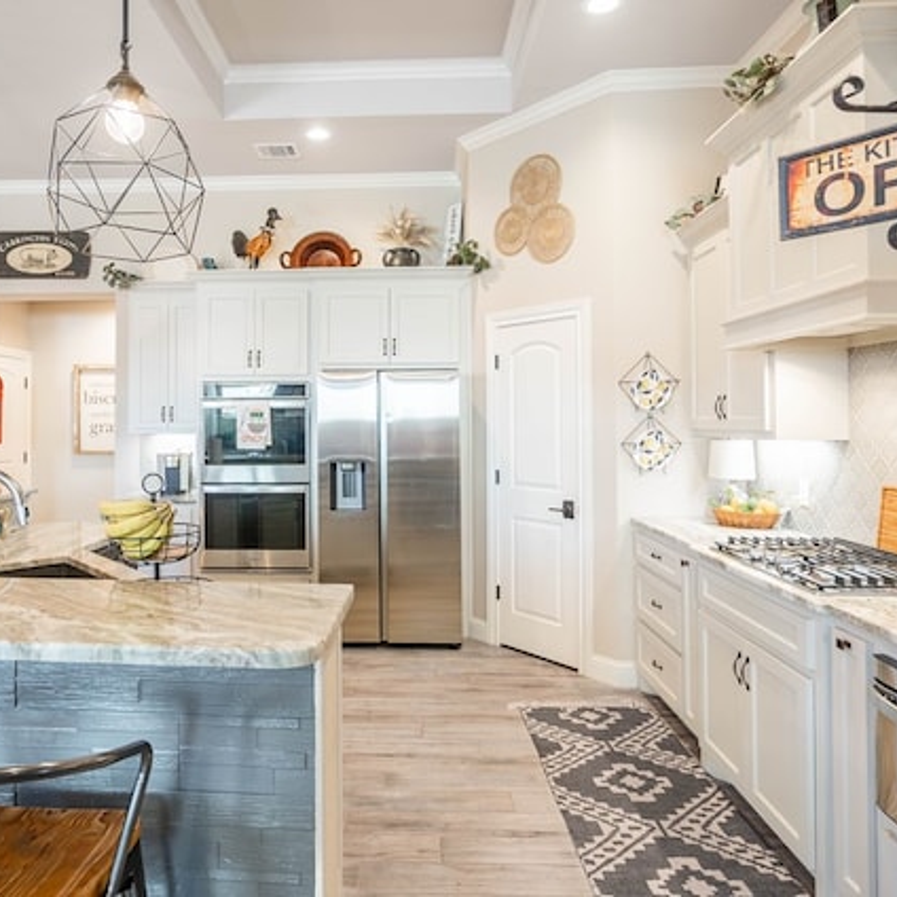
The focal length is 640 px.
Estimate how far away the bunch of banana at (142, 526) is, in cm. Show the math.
Edge pixels: (100, 513), (175, 513)
Actual size: about 23.9 cm
Size in the image = 175 - 100 = 75 px
Depth = focal length * actual size / size in the image = 640 * 23.9 / 75 = 203.9 cm
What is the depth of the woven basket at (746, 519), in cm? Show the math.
Edge pixels: (713, 515), (779, 521)
Actual size: about 31.0 cm
Size in the image = sqrt((779 - 713)^2 + (521 - 515)^2) = 66 px
Depth = focal length * actual size / size in the image = 640 * 31.0 / 66 = 300.6 cm
